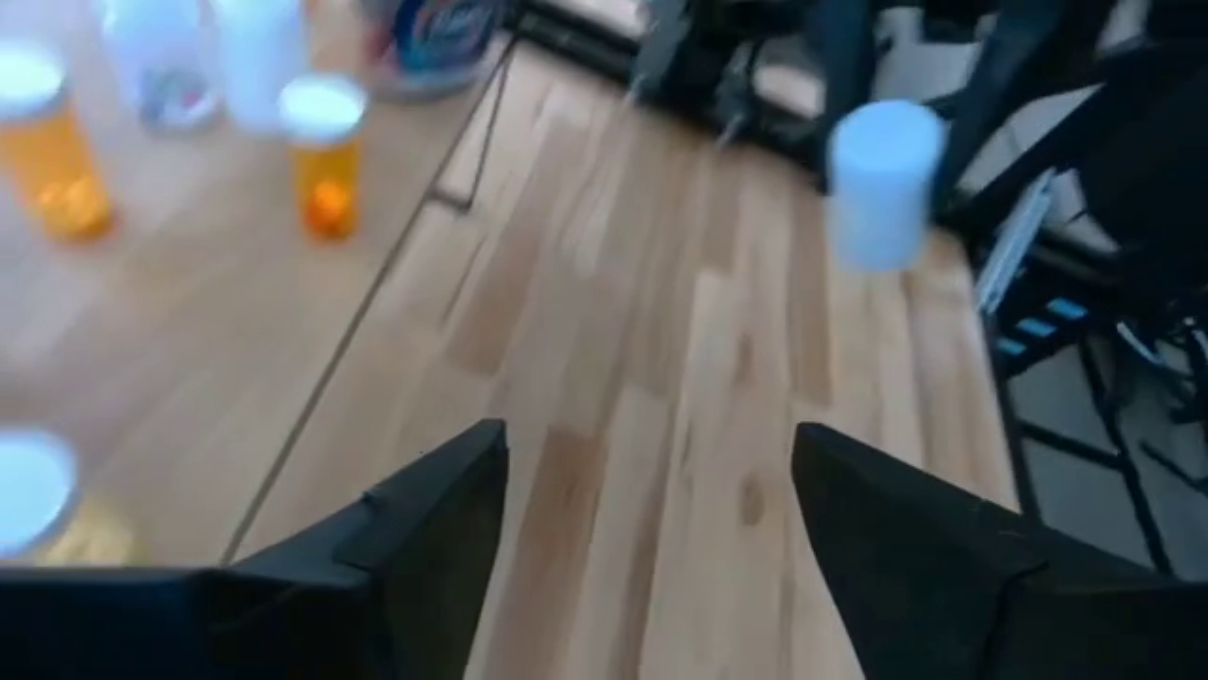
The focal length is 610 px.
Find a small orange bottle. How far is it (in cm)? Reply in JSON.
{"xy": [325, 101], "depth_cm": 21.1}
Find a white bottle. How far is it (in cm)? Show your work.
Pixel: (253, 44)
Endpoints: (222, 70), (308, 59)
Apparent span = √((308 - 222)² + (70 - 59)²) = 87 px
True span ≈ 3.6 cm
Distance from the camera = focal length · true span / apparent span = 610 · 3.6 / 87 = 25.2 cm
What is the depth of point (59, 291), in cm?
20.7
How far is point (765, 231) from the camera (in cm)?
59.5
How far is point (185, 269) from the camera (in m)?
0.226
